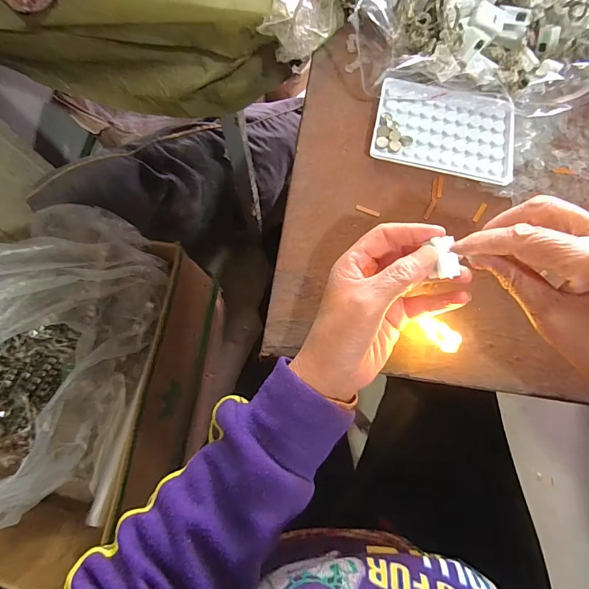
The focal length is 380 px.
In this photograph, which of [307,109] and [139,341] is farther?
[139,341]

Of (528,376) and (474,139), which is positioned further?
(474,139)

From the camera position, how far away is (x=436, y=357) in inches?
11.93

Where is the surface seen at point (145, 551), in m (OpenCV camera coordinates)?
(-0.089, 0.150, 0.257)

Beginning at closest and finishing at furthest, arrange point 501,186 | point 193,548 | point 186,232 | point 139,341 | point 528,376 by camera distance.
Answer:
point 193,548, point 528,376, point 501,186, point 139,341, point 186,232

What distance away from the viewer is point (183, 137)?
0.730 m

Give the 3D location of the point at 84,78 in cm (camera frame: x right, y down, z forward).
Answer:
(-27.0, -28.1, 46.0)

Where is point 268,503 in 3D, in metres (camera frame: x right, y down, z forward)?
(-0.015, 0.120, 0.249)

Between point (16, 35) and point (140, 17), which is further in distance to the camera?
point (16, 35)

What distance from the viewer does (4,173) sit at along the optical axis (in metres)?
0.570

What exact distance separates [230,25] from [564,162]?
349 millimetres

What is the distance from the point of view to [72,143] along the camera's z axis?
0.978 m

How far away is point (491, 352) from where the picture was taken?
307mm

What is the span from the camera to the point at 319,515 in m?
0.494

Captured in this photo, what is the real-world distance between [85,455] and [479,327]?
0.483 meters

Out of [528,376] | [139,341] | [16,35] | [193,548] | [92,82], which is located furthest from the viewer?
[139,341]

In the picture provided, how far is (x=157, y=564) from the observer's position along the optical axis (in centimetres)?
25.1

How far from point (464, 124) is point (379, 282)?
8.45 inches

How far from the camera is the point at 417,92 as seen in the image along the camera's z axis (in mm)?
352

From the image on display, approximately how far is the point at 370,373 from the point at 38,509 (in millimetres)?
534

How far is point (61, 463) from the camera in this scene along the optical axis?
46.9 centimetres

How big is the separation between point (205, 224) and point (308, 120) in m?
0.528

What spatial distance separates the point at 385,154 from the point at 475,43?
120mm
